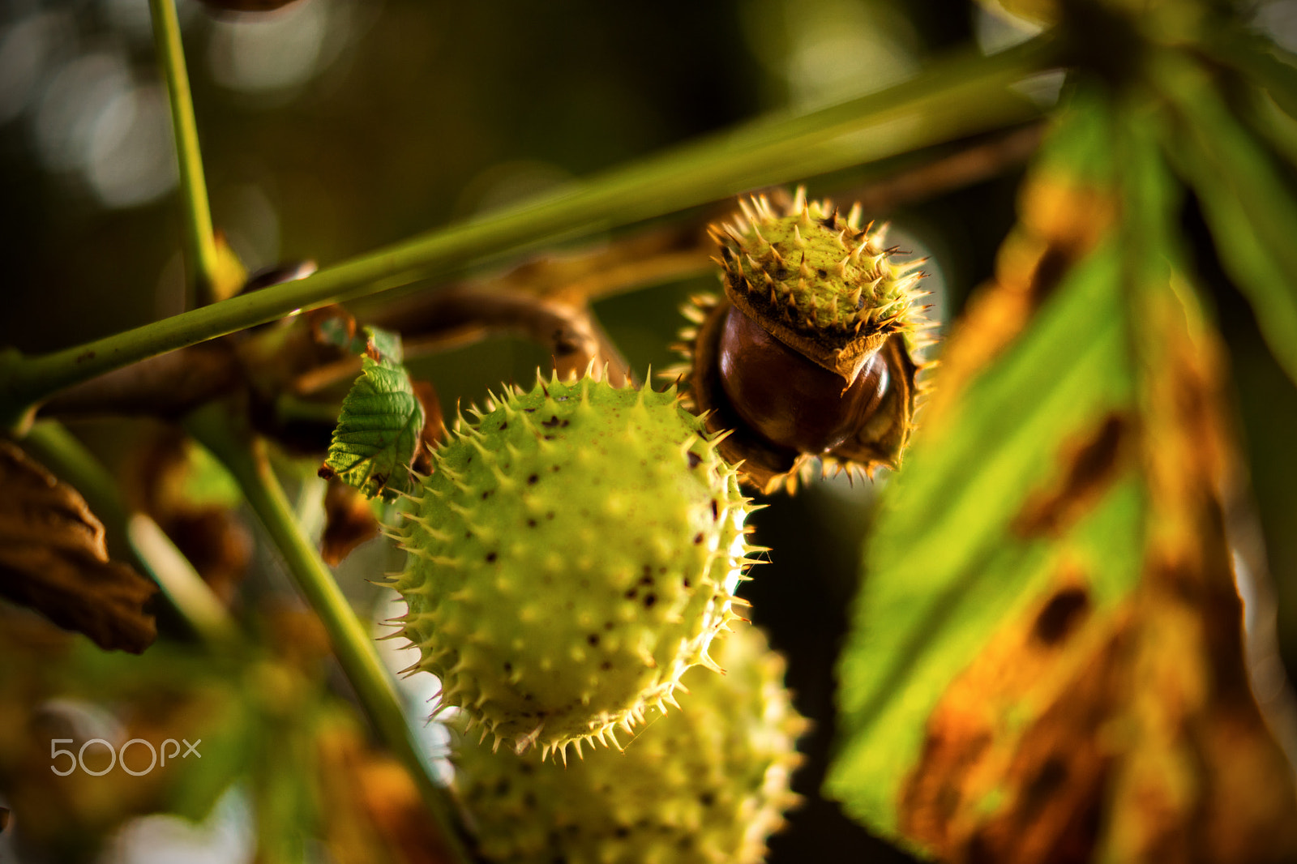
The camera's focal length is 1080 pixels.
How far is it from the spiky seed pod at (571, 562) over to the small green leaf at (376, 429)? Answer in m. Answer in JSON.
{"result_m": 0.032}

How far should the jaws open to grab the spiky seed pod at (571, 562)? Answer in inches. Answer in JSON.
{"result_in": 1.7}

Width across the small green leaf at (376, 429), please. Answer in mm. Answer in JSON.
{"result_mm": 11}

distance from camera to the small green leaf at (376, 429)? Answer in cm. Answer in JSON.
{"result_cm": 14.6}

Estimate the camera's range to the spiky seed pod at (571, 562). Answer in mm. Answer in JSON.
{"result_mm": 143}

